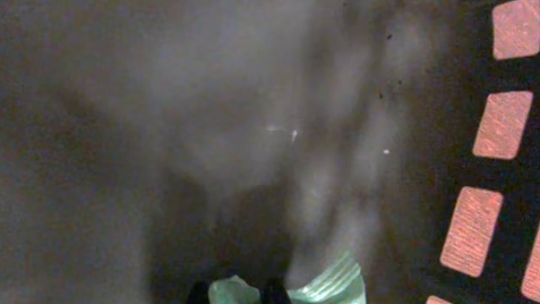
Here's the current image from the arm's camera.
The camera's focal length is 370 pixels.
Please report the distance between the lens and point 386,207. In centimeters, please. 13.0 centimeters
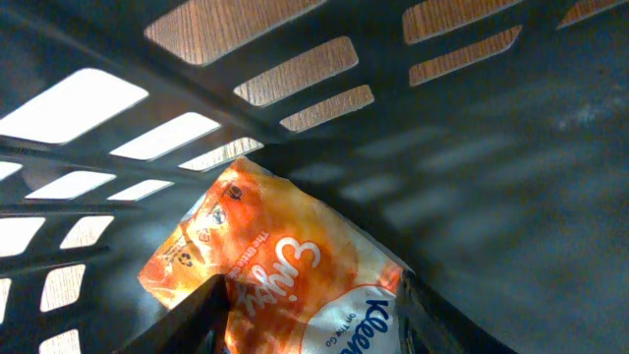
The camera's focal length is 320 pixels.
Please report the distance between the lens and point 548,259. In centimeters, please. 9.4 centimeters
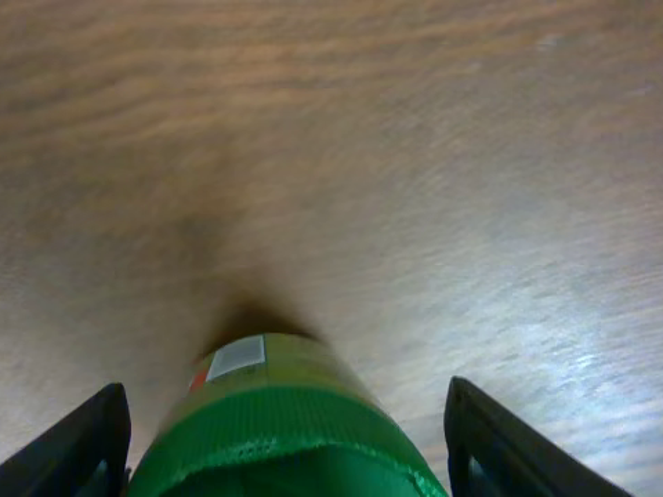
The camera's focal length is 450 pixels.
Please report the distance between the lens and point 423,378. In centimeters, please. 16.6 centimeters
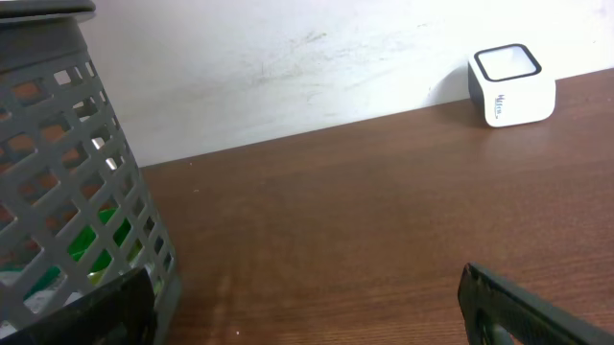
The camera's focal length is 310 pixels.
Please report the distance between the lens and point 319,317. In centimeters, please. 27.3 centimeters
